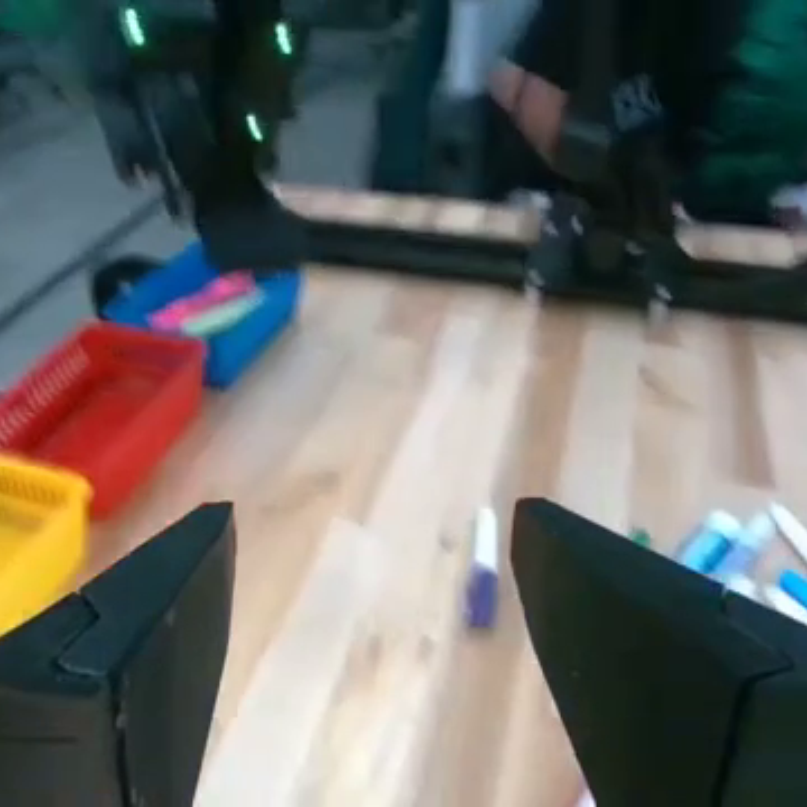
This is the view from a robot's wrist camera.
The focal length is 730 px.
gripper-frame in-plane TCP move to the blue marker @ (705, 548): right by 21.0 cm / down by 15.8 cm
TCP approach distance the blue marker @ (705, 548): 26.2 cm
